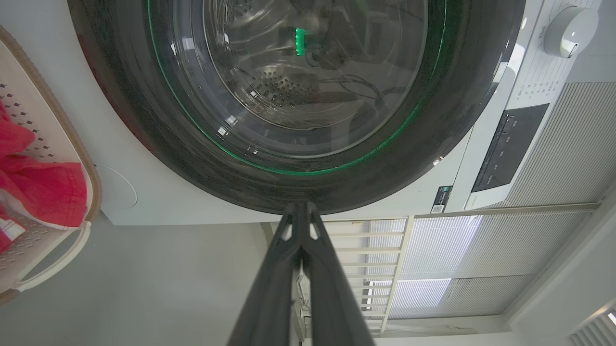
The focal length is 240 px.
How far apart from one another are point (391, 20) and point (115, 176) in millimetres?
508

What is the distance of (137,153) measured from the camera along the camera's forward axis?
0.39 metres

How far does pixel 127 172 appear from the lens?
41.0 cm

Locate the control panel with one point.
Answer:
(510, 144)

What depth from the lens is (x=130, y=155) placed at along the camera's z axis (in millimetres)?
391

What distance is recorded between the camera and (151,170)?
1.319 feet

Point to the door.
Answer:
(144, 119)

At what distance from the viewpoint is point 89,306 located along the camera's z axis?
1.548 ft

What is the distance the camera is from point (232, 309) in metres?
1.22

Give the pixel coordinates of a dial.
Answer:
(570,31)

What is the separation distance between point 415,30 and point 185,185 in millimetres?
413

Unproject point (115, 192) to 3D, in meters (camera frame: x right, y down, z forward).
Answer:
(-0.369, 0.015, 0.436)

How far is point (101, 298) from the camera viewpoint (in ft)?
1.65

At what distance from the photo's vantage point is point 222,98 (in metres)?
0.35

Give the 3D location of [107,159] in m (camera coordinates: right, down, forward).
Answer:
(-0.354, -0.044, 0.400)
